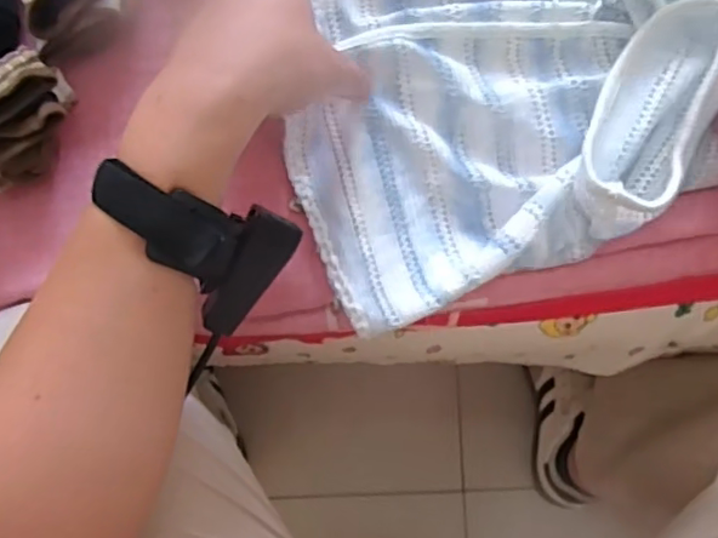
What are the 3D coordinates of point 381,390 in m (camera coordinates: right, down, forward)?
(0.027, 0.163, 0.937)

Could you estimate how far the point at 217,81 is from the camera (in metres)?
0.324

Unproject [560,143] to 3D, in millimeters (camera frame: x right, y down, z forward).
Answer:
(129, -81, 458)

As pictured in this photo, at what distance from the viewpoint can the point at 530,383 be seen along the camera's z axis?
93.0 cm

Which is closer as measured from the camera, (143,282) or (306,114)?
(143,282)

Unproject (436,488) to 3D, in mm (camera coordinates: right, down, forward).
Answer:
(100, 293, 937)

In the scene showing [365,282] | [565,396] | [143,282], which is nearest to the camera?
[143,282]

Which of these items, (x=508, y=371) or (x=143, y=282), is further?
(x=508, y=371)

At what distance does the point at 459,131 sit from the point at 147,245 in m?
0.235

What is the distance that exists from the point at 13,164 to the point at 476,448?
708 millimetres

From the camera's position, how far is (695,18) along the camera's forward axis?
44.0 centimetres

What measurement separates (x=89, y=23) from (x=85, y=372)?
24.0 centimetres

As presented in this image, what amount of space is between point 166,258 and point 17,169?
0.545 ft

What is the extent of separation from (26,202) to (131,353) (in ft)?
0.629

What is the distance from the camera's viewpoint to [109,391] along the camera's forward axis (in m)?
0.311

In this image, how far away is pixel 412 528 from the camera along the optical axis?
0.931m

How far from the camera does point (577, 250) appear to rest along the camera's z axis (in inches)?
17.60

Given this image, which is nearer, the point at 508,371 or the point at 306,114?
the point at 306,114

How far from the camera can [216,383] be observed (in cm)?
85.7

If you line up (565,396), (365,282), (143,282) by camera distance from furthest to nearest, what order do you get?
(565,396), (365,282), (143,282)

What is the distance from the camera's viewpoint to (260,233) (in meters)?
0.360

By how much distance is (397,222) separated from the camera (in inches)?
17.79

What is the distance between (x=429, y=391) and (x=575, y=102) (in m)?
0.555
